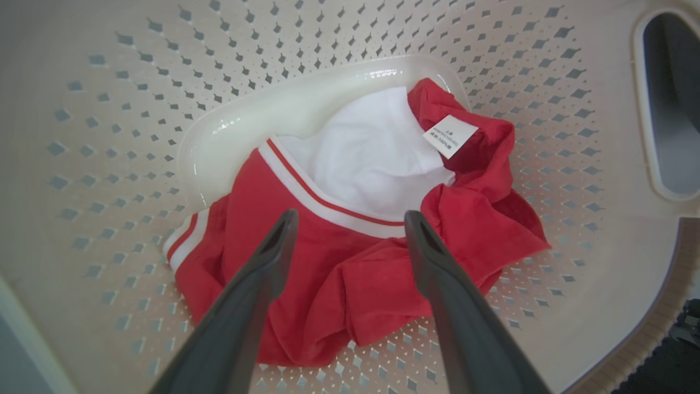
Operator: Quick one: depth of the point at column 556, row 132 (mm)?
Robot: approximately 179 millimetres
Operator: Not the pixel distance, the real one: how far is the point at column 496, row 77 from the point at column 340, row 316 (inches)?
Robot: approximately 8.2 inches
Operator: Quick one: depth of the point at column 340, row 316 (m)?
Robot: approximately 0.174 metres
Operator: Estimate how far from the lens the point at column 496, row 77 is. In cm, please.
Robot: approximately 19.7 centimetres
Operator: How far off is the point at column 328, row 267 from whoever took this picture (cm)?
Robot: approximately 18.8 centimetres
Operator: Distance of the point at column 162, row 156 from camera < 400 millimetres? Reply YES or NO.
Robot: YES
